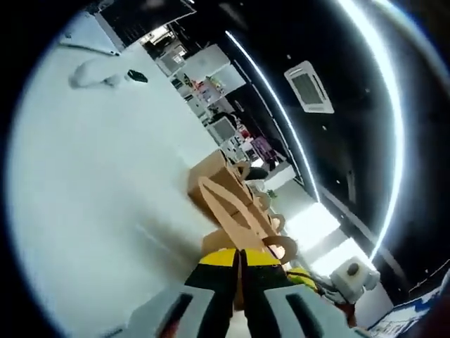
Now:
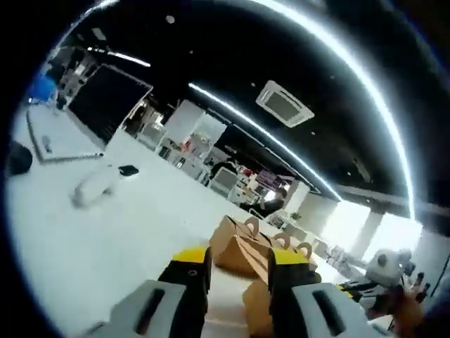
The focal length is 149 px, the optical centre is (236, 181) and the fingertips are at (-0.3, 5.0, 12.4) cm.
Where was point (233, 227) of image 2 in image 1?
[224, 162]
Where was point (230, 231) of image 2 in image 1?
[219, 165]
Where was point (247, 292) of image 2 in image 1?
[207, 239]
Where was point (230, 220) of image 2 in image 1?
[223, 155]
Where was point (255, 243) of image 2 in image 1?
[239, 188]
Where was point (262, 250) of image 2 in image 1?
[243, 197]
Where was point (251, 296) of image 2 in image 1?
[210, 246]
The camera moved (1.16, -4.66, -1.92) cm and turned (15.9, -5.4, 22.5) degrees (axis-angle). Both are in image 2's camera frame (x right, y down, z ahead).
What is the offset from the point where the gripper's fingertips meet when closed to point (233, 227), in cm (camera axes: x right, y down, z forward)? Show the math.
In image 1: (224, 162)
Lens distortion: too large to triangulate
Depth by eye ~ 28.3 cm
Right of the camera ~ -0.6 cm
Down from the camera ~ 9.1 cm
From the fingertips = (right, down, depth) - fingertips = (-0.6, 9.1, 28.3) - (-0.3, 5.0, 12.4) = (-0.3, 4.1, 15.9) cm
Would the fingertips close on that exact spot? no
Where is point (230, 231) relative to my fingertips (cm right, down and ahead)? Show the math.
In image 1: (219, 165)
Lens distortion: too large to triangulate
Depth by eye ~ 28.0 cm
Right of the camera ~ -1.1 cm
Down from the camera ~ 9.7 cm
From the fingertips = (right, down, depth) - fingertips = (-1.1, 9.7, 28.0) - (-0.3, 5.0, 12.4) = (-0.8, 4.7, 15.6) cm
Would the fingertips close on that exact spot? no
